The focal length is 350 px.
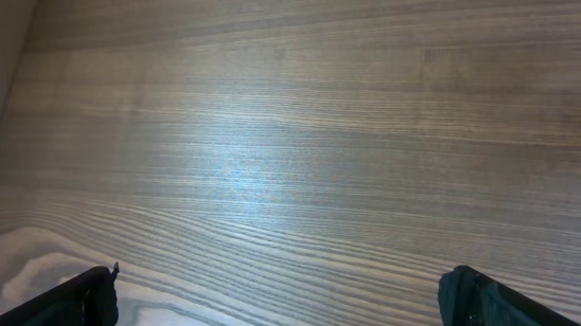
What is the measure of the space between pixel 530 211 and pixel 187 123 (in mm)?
394

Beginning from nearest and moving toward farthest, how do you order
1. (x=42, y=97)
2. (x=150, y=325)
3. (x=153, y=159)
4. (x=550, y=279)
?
1. (x=550, y=279)
2. (x=150, y=325)
3. (x=153, y=159)
4. (x=42, y=97)

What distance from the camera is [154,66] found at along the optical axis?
48.5 cm

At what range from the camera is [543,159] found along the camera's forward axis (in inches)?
13.10

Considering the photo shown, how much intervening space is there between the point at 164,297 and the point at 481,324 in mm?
395

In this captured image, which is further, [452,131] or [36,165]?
[36,165]

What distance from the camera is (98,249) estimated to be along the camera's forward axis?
443mm

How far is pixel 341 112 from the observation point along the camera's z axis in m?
0.396

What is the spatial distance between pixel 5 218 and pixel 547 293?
0.680m

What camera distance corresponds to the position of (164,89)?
471 millimetres

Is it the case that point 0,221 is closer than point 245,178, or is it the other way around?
point 245,178

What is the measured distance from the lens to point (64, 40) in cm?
54.8

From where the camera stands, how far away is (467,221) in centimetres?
33.8

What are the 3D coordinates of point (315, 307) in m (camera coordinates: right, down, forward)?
(0.026, 0.151, 0.358)

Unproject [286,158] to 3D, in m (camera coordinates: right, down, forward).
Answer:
(-0.004, -0.006, 0.401)

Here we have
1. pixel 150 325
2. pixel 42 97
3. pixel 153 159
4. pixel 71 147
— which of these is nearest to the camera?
pixel 150 325

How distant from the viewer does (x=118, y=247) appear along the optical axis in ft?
1.428

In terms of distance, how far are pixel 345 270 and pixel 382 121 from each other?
6.53 inches

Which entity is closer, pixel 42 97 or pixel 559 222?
pixel 559 222

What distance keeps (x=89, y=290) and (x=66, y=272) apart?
45.7 centimetres

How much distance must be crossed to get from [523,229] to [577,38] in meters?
0.202

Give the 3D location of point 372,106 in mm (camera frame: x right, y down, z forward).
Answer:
(92, -64, 389)

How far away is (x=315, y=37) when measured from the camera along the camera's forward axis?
0.428m
